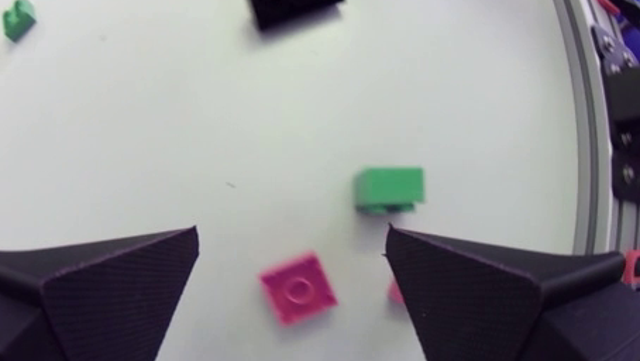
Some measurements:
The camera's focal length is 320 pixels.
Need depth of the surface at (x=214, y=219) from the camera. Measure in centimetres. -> ~18 centimetres
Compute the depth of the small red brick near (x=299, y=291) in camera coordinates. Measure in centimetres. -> ~16 centimetres
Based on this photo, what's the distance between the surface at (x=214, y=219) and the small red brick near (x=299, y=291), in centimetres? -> ~6 centimetres
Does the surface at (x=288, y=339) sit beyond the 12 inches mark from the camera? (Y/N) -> N
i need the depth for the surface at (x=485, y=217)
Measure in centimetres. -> ~19 centimetres
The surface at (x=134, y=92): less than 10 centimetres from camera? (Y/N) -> N
